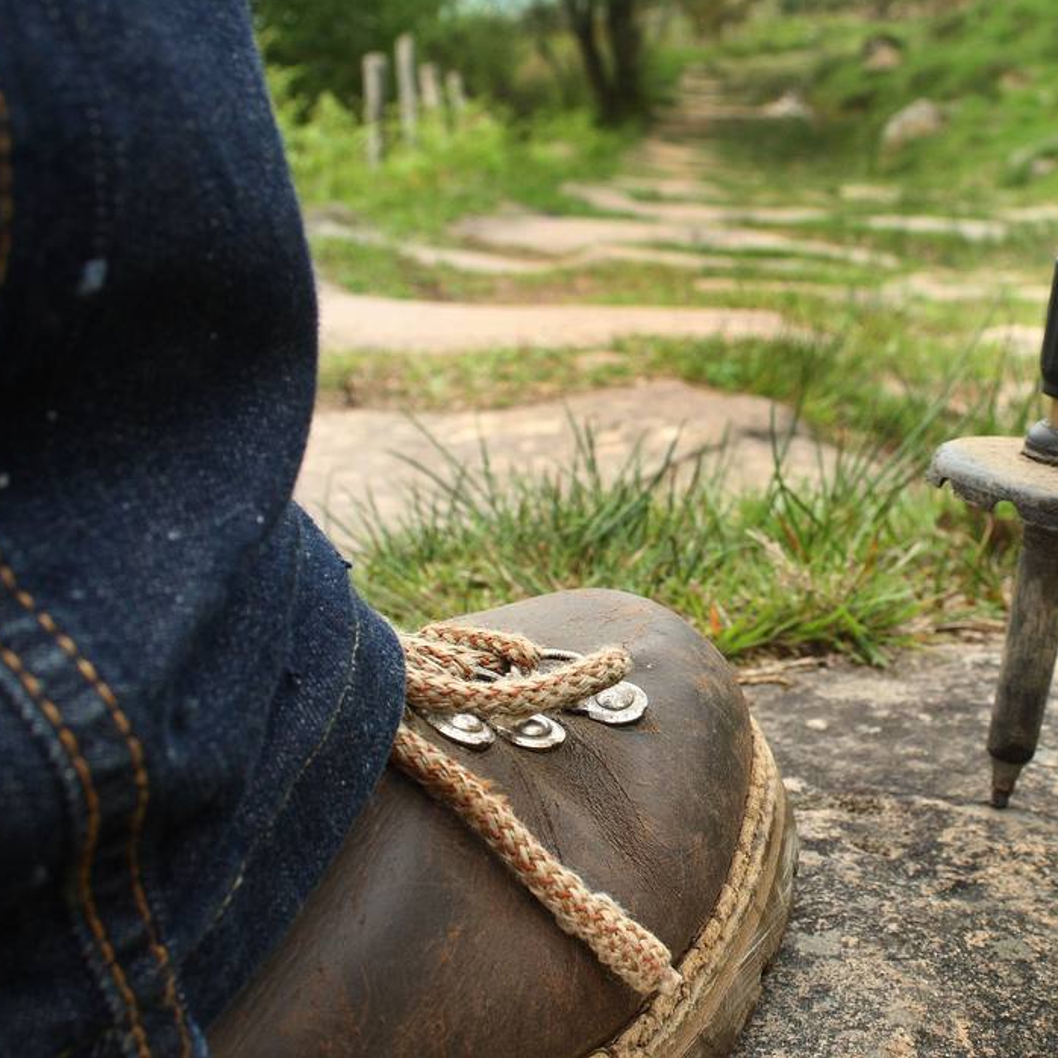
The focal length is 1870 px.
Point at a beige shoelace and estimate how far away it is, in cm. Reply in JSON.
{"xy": [485, 807], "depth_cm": 45.0}
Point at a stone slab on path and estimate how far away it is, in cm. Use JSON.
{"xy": [540, 444], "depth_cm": 124.0}
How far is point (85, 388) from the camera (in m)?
0.37
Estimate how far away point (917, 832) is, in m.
0.59
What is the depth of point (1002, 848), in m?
0.58
